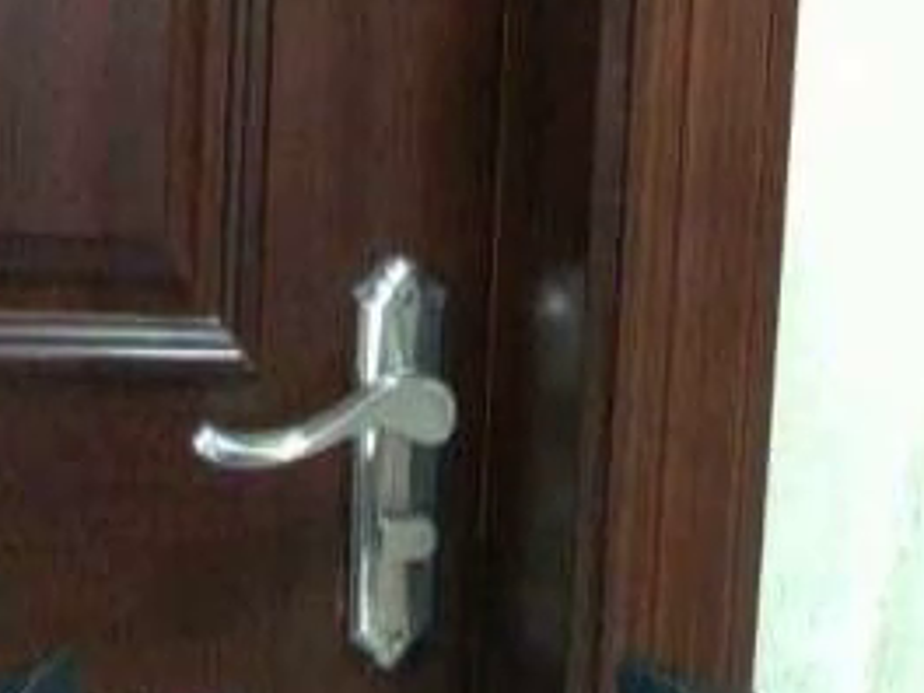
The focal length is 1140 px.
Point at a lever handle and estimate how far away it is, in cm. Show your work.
Pixel: (411, 407)
Edge pixels: (193, 442), (453, 404)
Span in the image = √((453 − 193)² + (442 − 404)²) = 263 px
Real span ≈ 11.2 cm
Depth = focal length × real span ÷ span in the image = 1140 × 11.2 ÷ 263 = 48.5 cm
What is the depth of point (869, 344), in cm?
47.7
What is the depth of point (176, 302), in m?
0.50
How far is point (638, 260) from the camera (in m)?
0.44
